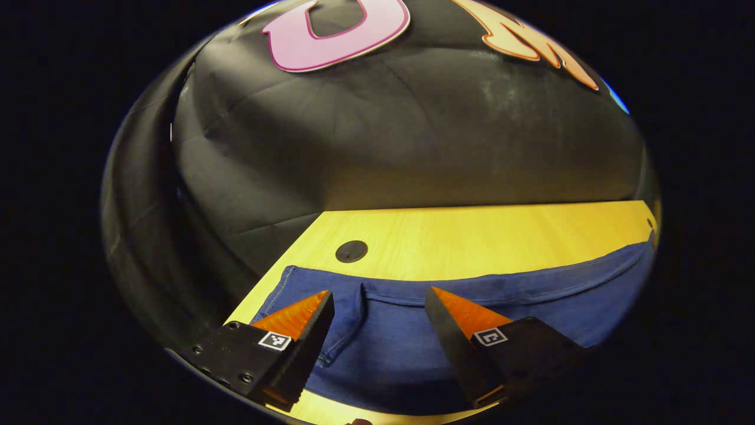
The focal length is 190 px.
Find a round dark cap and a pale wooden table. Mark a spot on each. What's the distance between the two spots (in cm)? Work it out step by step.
Round dark cap: pixel (352, 252), depth ≈ 29.9 cm
Pale wooden table: pixel (472, 236), depth ≈ 26.7 cm
Difference across the image ≈ 19.1 cm
Depth difference = 29.9 - 26.7 = 3.2 cm
Total distance = √(difference across the image² + depth difference²) = √(19.1² + 3.2²) = 19.4 cm
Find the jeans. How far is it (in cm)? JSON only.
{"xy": [472, 295], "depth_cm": 16.8}
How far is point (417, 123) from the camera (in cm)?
25.2
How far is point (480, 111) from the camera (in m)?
0.210
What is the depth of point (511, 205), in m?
0.306
